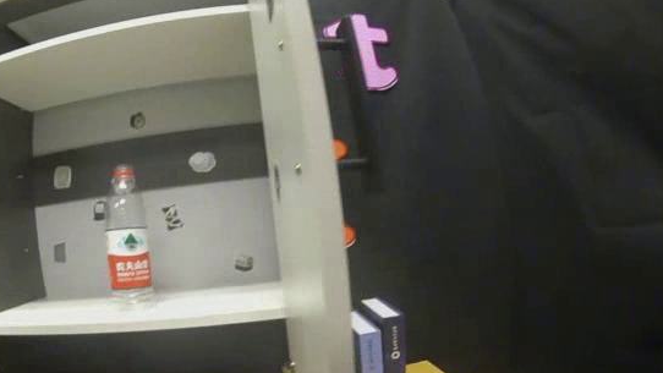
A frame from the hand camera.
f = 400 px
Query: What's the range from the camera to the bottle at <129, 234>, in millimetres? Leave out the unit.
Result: 534
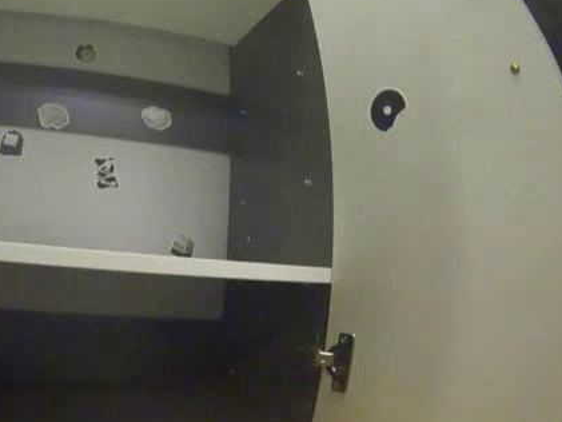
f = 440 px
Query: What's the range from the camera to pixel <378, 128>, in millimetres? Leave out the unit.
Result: 388
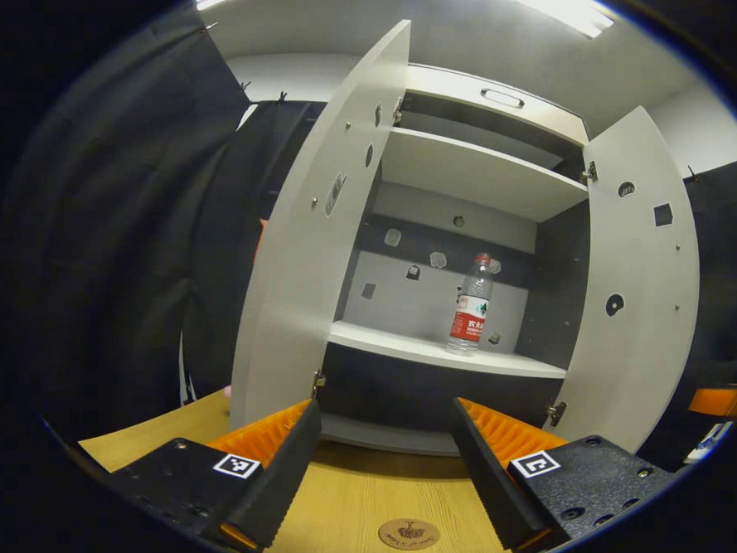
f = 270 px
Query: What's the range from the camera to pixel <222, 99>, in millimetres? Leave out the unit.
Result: 696
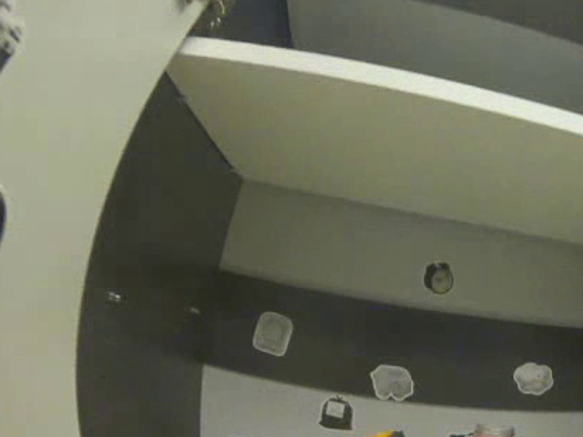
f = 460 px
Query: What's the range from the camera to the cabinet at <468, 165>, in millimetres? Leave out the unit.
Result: 331
